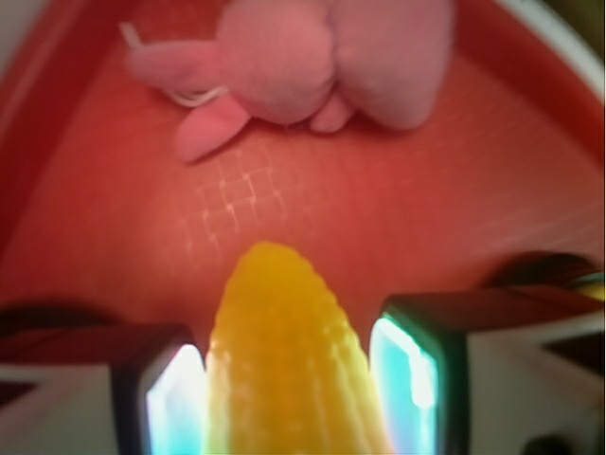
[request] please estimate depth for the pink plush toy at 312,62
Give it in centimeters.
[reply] 7.5 cm
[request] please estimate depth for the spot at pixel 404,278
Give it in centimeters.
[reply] 11.0 cm
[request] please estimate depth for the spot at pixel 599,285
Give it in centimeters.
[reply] 8.9 cm
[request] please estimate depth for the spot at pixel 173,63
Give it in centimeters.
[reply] 7.9 cm
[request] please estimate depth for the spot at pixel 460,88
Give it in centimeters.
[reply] 11.2 cm
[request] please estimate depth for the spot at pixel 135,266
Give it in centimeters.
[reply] 10.0 cm
